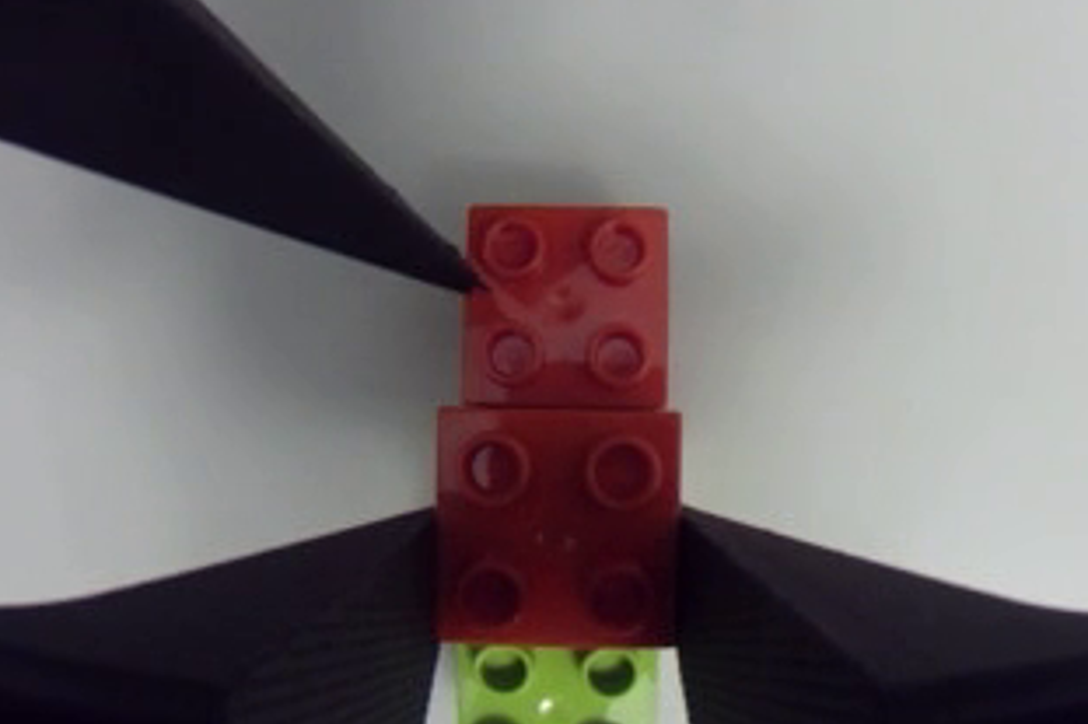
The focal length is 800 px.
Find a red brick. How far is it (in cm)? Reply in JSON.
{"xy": [568, 299], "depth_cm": 11.9}
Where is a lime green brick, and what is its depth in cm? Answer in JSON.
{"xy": [561, 711], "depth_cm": 11.3}
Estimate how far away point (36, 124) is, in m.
0.053
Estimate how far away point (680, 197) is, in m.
0.151
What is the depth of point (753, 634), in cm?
6.8
